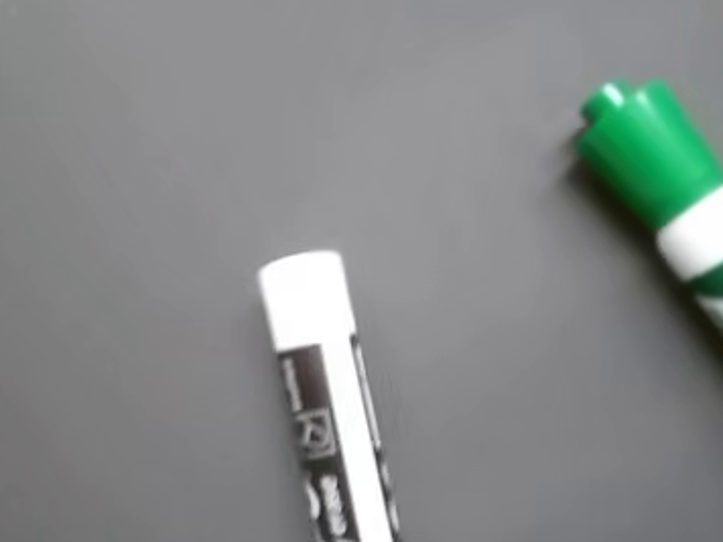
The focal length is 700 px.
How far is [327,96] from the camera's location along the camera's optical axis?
6.88 inches

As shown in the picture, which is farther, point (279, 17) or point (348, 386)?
point (279, 17)

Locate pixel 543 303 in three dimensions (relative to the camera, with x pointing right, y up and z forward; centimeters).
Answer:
(3.9, -0.7, 15.7)

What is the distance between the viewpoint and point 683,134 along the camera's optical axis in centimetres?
13.9

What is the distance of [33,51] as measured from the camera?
0.20m

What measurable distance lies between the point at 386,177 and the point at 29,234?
9.9 centimetres

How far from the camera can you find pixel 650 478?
149 mm

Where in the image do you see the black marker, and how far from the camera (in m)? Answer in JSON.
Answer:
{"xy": [342, 478], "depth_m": 0.143}

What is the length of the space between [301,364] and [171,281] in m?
0.05

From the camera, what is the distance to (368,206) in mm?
169

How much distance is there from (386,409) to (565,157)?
0.07 meters

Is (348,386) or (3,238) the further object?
(3,238)

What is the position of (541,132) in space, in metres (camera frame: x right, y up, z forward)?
(0.038, 0.029, 0.163)

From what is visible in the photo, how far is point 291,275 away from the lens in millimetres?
147

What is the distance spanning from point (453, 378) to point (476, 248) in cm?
2.9

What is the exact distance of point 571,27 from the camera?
0.17 metres

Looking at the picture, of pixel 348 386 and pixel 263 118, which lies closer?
pixel 348 386

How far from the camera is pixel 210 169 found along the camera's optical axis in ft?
0.58
